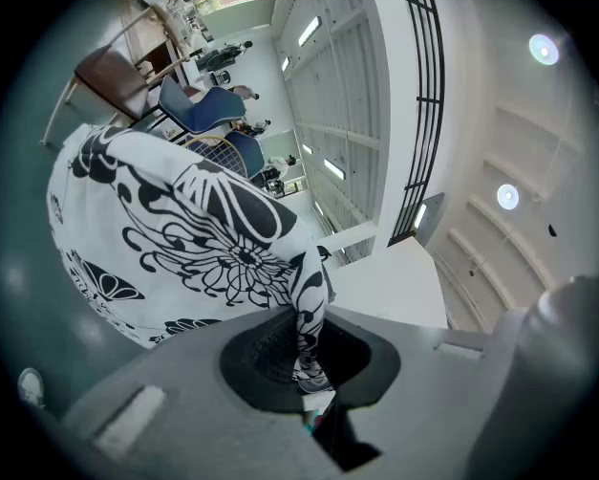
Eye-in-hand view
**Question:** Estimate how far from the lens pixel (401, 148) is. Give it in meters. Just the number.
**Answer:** 1.458

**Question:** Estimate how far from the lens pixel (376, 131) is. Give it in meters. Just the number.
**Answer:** 1.717

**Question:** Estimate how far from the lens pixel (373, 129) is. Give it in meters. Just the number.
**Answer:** 1.770

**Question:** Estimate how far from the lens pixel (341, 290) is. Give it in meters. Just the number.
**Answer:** 2.916

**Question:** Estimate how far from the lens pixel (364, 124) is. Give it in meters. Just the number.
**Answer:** 1.892

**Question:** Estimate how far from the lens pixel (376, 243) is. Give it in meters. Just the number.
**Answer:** 2.843

